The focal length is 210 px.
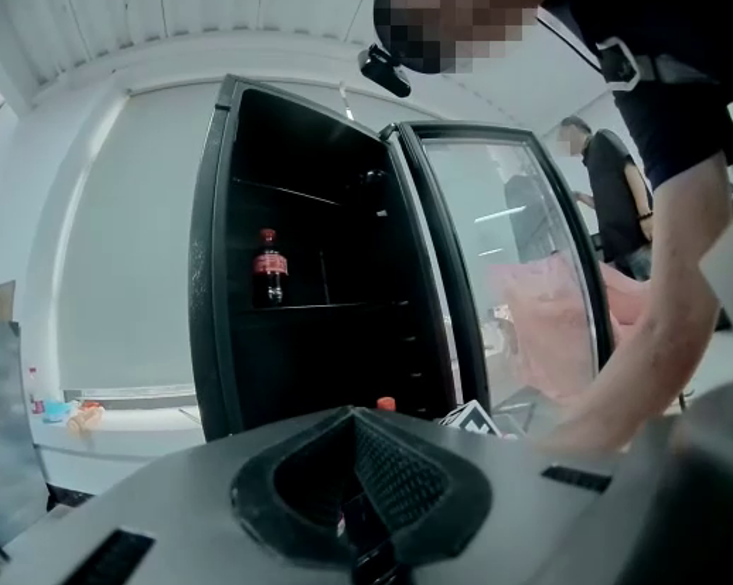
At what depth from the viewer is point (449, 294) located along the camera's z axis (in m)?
0.376

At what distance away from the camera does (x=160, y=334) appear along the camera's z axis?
722 millimetres

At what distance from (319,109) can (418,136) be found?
0.217 meters

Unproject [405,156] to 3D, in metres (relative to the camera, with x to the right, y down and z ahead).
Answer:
(0.087, -0.296, 0.417)

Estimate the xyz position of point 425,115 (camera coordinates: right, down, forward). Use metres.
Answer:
(0.688, -2.009, 1.986)

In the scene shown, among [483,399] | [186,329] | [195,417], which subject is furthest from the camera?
[186,329]

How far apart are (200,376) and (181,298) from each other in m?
0.989

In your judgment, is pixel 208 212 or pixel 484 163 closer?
pixel 208 212

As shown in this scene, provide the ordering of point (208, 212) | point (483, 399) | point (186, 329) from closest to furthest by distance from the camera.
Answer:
point (208, 212)
point (483, 399)
point (186, 329)

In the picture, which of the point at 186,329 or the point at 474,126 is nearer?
the point at 474,126

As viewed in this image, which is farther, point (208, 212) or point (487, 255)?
point (487, 255)

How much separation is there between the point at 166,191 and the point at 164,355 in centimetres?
89.9

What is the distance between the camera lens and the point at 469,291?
1.192ft

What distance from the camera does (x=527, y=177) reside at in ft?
1.489

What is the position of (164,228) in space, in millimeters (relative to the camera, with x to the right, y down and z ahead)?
(-1041, -346, 818)

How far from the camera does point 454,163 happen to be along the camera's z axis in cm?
42.1

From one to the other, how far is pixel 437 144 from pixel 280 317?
1.574ft

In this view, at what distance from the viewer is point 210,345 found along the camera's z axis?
0.147 metres

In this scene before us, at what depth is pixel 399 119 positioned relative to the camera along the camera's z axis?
1.772 metres

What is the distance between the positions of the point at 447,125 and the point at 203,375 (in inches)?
24.41

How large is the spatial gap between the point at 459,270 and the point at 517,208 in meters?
0.270

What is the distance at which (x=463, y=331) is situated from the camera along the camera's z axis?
0.354 meters

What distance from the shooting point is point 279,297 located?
32.9 cm
